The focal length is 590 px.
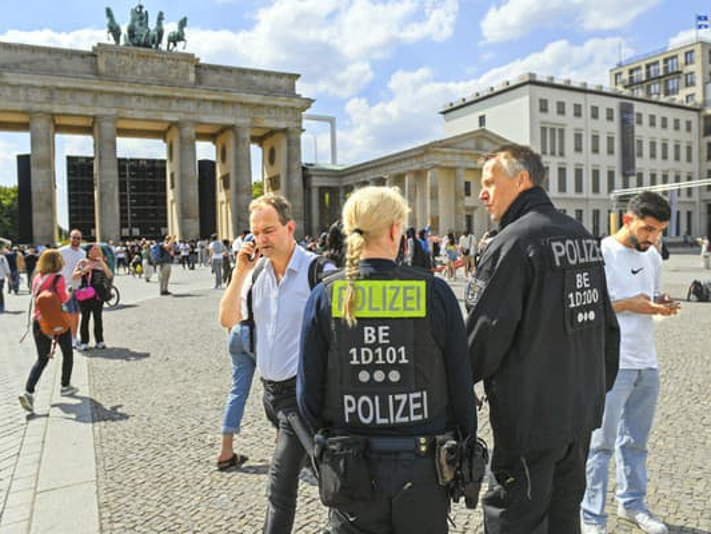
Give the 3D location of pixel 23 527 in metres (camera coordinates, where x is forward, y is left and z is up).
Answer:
(3.67, 2.08, -1.63)

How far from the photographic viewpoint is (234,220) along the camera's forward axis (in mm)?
52612

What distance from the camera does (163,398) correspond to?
6.69 meters

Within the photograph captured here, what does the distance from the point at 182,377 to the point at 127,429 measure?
7.10 ft

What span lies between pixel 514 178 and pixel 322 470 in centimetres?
141

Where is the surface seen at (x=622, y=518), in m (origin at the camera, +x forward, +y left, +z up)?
(3.54, -1.61, -1.52)

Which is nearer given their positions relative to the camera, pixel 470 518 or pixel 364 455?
pixel 364 455

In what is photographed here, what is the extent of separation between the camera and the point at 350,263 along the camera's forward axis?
212 cm

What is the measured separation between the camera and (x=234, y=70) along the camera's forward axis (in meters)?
52.5

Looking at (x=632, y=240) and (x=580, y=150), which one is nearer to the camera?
(x=632, y=240)

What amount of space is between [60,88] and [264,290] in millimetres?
49203

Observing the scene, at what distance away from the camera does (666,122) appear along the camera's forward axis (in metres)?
71.4

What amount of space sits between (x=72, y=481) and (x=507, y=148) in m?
3.88

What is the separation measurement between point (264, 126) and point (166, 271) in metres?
36.6

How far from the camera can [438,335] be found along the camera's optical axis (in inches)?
82.6

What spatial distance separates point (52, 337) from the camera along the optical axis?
6613 mm

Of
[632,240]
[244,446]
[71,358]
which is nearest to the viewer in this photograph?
[632,240]

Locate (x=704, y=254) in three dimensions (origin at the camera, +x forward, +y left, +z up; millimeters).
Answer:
(27550, -16386, 595)

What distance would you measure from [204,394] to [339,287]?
205 inches

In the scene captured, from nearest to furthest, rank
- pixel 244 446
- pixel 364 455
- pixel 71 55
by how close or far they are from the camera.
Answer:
pixel 364 455 → pixel 244 446 → pixel 71 55

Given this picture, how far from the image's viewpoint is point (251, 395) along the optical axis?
22.3ft

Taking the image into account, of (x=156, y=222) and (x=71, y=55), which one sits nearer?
(x=71, y=55)

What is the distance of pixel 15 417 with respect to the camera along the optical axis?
6176 mm
